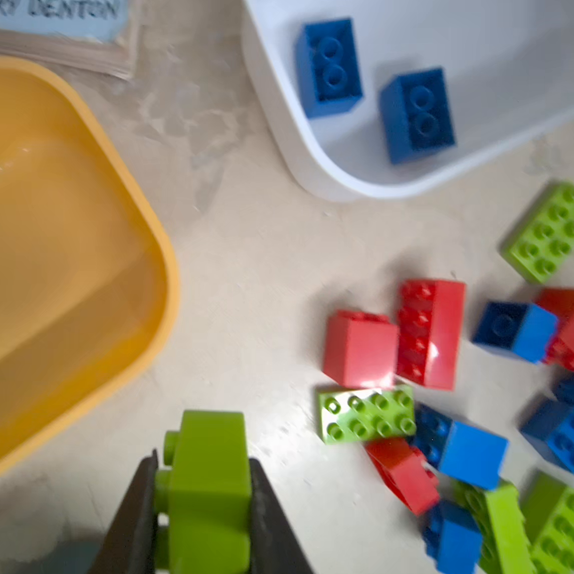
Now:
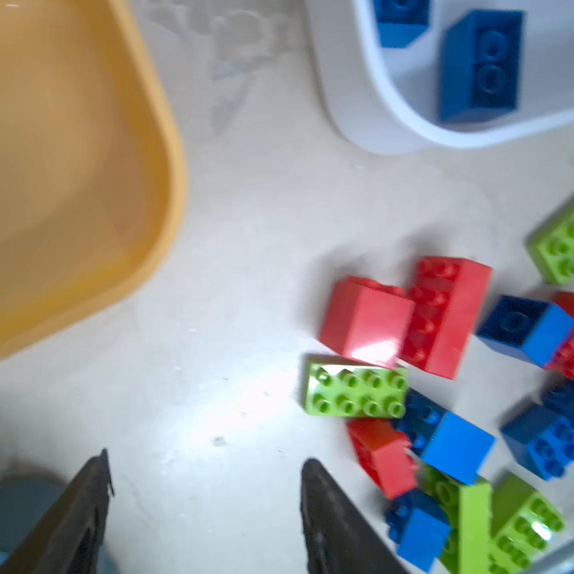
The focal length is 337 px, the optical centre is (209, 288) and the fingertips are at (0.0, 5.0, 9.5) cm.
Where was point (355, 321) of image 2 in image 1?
[349, 352]
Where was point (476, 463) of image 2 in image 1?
[495, 467]
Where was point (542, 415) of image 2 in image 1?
[556, 409]
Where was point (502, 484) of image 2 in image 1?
[534, 483]
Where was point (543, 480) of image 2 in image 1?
[573, 474]
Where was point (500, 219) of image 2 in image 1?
[469, 233]
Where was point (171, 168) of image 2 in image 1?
[164, 256]
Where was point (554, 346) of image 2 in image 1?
[544, 343]
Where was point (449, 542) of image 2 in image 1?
[489, 551]
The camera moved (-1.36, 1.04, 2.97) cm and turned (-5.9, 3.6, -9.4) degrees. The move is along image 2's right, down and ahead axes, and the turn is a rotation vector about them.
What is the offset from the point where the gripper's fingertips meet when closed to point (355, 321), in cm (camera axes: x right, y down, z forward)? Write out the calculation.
Match in image 1: (349, 352)
Lens distortion: small
Corrected for the turn = (349, 352) rotated by (5.9, -3.6, 9.4) degrees = (314, 335)
Shift in x = 314 - 355 = -41 px
Pixels from centre = 314 - 209 = 105 px
Depth = (focal length * move right - pixels from centre * move ahead) / shift = (337 * (-1.36) - 105 * 2.97) / (-41) = (-458.32 - 311.85) / (-41) = -770.17 / (-41) = 18.8 cm
Right of the camera = (x - centre x) * depth / focal length = (355 - 209) * 18.8 / 337 = 8.1 cm
Down from the camera = (y - centre y) * depth / focal length = (321 - 288) * 18.8 / 337 = 1.8 cm
Offset = (right, down, depth) - fingertips = (8.1, 1.8, 18.8) - (0.0, 5.0, 9.5) = (8.1, -3.2, 9.3) cm
Between the fingers? no
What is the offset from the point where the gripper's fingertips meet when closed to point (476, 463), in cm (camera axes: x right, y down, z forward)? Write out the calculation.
Match in image 1: (495, 467)
Lens distortion: small
Corrected for the turn = (495, 467) rotated by (5.9, -3.6, 9.4) degrees = (421, 456)
Shift in x = 421 - 476 = -55 px
Pixels from centre = 421 - 209 = 212 px
Depth = (focal length * move right - pixels from centre * move ahead) / shift = (337 * (-1.36) - 212 * 2.97) / (-55) = (-458.32 - 629.64) / (-55) = -1087.96 / (-55) = 19.8 cm
Right of the camera ≈ 15.8 cm
Down from the camera ≈ 9.7 cm
Offset = (right, down, depth) - fingertips = (15.8, 9.7, 19.8) - (0.0, 5.0, 9.5) = (15.8, 4.7, 10.3) cm
Between the fingers? no
